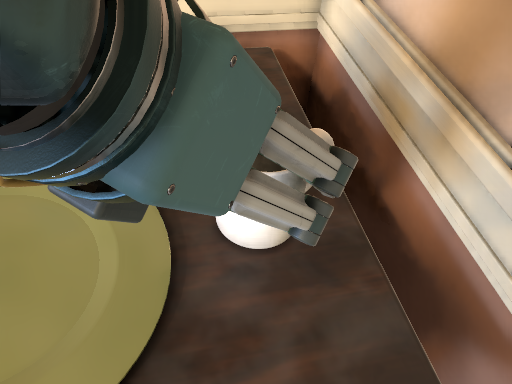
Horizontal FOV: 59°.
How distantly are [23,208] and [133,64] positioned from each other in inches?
13.21

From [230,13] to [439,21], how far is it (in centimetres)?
31.1

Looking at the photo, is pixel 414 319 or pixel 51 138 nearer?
pixel 51 138

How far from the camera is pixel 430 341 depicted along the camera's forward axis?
0.501 metres

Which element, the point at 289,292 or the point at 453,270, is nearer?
the point at 289,292

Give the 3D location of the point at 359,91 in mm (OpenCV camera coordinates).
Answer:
(136, -132, 597)

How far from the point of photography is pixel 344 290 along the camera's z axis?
1.248 ft

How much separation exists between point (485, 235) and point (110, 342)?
12.14 inches

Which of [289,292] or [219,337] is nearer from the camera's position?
[219,337]

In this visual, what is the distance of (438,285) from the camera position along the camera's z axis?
1.555 ft

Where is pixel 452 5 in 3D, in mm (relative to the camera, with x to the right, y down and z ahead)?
(174, -165, 403)

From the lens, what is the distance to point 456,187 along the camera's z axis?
409mm

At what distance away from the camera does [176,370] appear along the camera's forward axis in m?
0.324

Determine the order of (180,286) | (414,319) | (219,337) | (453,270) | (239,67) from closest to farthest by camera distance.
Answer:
(239,67), (219,337), (180,286), (453,270), (414,319)

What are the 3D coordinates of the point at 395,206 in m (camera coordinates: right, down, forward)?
(0.166, 0.017, 0.541)

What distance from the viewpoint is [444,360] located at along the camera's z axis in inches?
18.87

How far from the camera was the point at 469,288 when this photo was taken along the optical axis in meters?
0.425

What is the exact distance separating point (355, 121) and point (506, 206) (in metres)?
0.305

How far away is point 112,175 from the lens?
0.153 meters

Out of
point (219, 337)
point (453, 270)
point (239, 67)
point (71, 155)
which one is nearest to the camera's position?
point (71, 155)

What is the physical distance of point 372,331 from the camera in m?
0.356

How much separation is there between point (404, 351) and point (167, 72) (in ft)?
0.963

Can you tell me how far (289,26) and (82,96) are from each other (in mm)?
589
